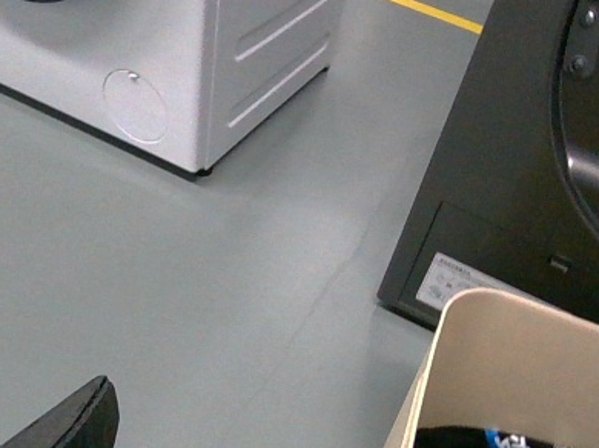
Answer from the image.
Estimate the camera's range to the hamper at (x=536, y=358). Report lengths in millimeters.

Roughly 558 millimeters from the viewpoint.

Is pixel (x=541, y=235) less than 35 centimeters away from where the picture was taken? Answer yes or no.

No.

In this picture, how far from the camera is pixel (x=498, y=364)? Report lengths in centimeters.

I'd say 57.9 centimeters.

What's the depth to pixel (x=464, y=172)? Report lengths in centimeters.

Depth: 65.0 centimeters.

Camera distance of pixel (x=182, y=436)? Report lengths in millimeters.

Approximately 635 millimeters.

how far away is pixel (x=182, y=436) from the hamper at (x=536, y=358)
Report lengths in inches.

Approximately 14.5 inches.

